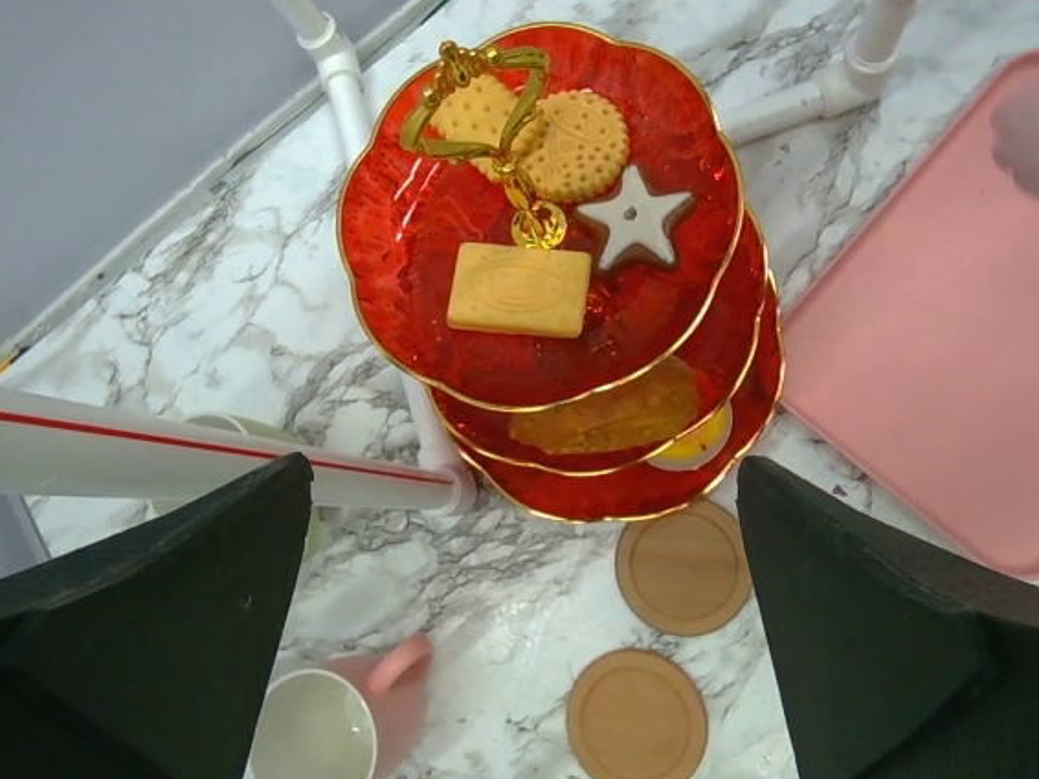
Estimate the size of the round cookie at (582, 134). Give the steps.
Actual size ≈ 4.8 cm
Edges: (561, 200), (596, 94)
Size in the image = √((596 − 561)² + (200 − 94)²) = 112 px
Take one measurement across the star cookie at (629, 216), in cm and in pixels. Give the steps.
Actual size ≈ 4.0 cm
Edges: (584, 218), (685, 215)
Size in the image = √((685 − 584)² + (218 − 215)²) = 101 px
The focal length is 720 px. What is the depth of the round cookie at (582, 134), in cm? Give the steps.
Depth = focal length × actual size / size in the image = 720 × 4.8 / 112 = 30.9 cm
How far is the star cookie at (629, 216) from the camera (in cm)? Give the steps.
Depth = focal length × actual size / size in the image = 720 × 4.0 / 101 = 28.5 cm
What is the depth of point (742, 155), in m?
0.521
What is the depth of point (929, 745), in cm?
7.4
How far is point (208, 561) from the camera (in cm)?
10.5
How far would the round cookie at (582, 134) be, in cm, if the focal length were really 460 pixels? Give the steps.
Depth = focal length × actual size / size in the image = 460 × 4.8 / 112 = 19.7 cm
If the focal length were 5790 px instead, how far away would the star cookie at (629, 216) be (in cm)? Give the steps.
Depth = focal length × actual size / size in the image = 5790 × 4.0 / 101 = 229.3 cm
